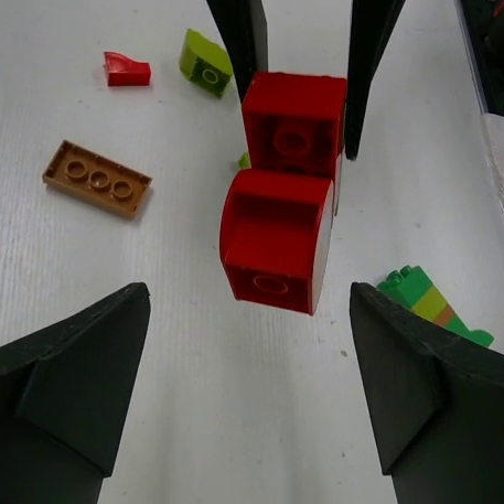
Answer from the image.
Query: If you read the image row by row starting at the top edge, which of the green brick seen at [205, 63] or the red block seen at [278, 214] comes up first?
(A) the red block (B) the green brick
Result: (B)
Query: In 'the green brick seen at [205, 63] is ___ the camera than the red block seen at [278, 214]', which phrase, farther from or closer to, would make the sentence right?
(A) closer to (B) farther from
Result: (B)
